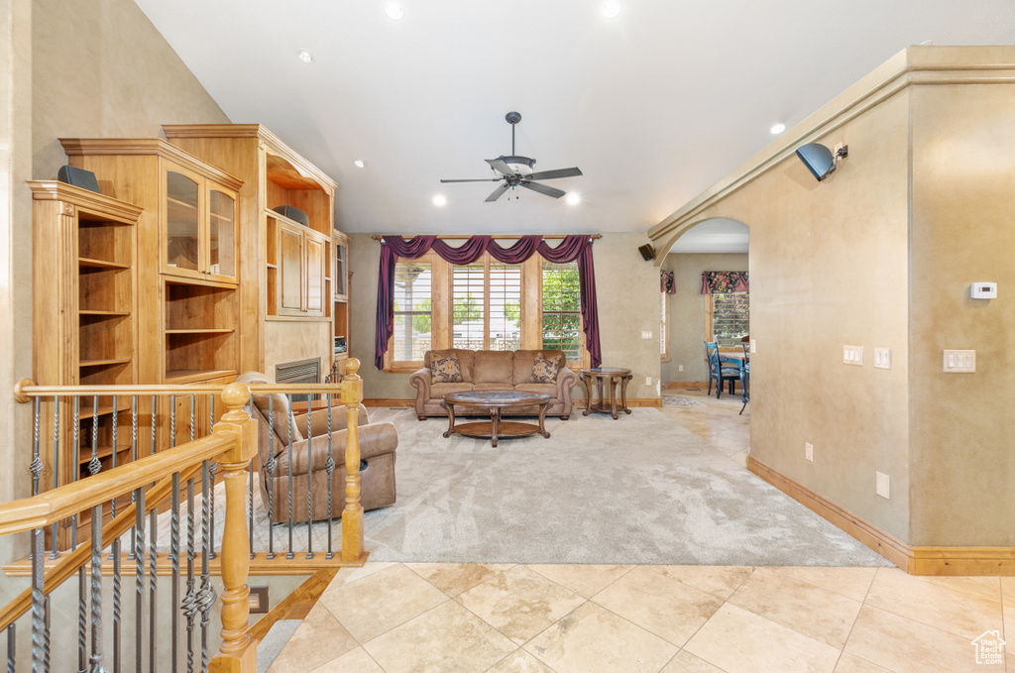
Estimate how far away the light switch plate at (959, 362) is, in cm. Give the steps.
Edge pixels: (942, 361), (975, 361)
Physical size: about 16.8 cm
Apparent size = 975 - 942 = 33 px
Focal length: about 430 px
Depth = focal length * physical size / apparent size = 430 * 16.8 / 33 = 218.9 cm
